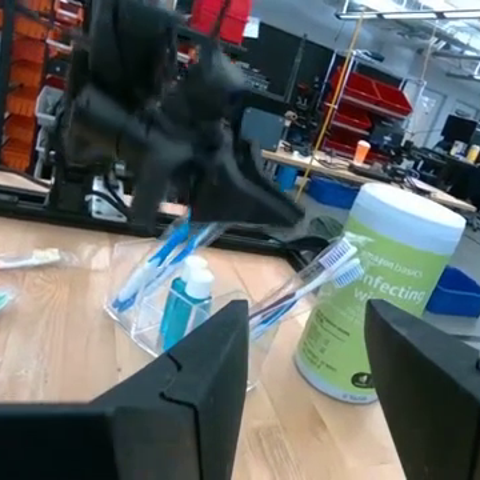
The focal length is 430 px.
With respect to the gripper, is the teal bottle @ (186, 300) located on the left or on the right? The teal bottle @ (186, 300)? left.
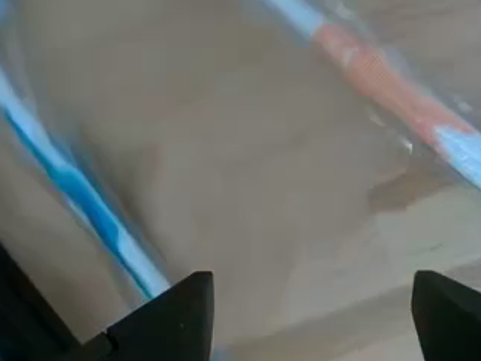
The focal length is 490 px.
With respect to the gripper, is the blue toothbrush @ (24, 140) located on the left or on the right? The blue toothbrush @ (24, 140)? left.
